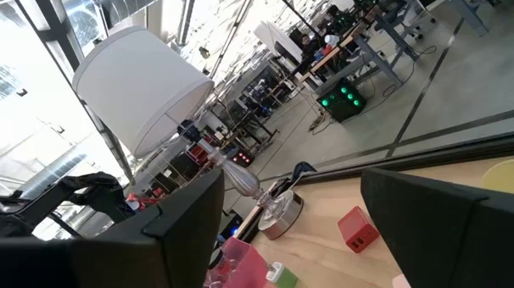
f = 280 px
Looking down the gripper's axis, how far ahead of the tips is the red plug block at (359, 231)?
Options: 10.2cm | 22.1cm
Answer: 22.1cm
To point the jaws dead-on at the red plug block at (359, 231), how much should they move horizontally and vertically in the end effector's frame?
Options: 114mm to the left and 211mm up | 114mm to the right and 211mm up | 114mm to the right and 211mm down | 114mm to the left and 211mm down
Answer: 114mm to the right and 211mm down
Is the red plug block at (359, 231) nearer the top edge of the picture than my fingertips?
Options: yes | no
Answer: no
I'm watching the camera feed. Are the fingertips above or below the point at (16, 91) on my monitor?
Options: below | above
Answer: below
